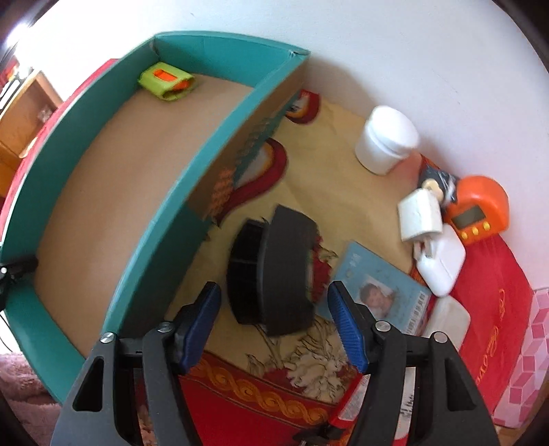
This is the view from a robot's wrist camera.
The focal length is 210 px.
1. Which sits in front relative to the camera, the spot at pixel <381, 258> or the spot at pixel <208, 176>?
The spot at pixel <208, 176>.
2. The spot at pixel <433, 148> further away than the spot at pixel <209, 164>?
Yep.
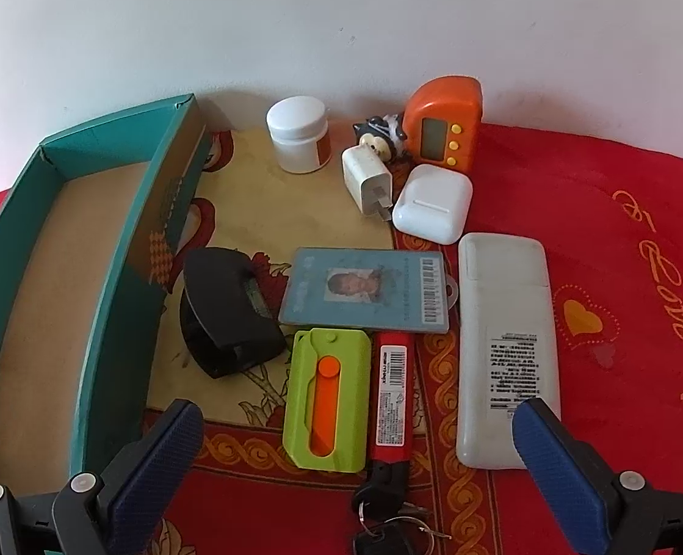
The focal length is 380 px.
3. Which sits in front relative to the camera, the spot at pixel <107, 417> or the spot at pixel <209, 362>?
The spot at pixel <107, 417>.
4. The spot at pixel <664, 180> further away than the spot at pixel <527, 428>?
Yep.
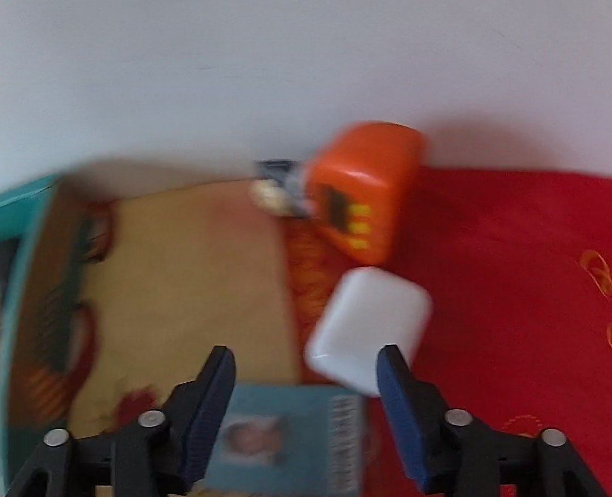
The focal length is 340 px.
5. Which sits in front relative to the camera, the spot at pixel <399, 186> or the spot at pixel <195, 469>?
The spot at pixel <195, 469>.
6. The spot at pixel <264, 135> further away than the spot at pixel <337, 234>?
Yep.
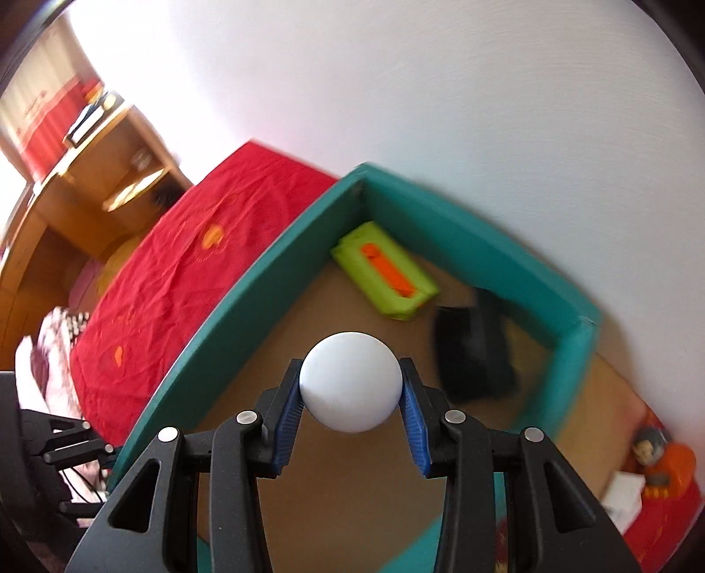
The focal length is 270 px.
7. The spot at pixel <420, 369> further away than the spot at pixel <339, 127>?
Nope.
